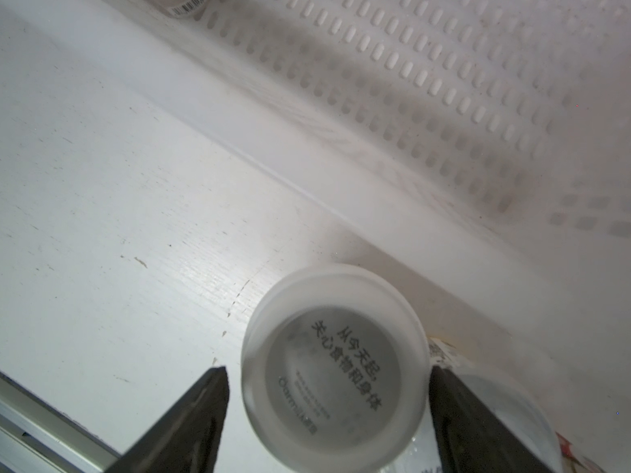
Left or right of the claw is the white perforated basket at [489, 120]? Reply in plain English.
Right, as far as I can tell.

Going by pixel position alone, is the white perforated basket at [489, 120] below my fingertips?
No.

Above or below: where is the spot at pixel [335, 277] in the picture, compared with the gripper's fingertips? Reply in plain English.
In the picture, the spot at pixel [335, 277] is above the gripper's fingertips.

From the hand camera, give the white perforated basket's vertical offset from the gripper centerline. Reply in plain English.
Estimate: 7 centimeters up.

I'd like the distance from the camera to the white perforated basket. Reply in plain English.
Somewhere near 16 centimeters.

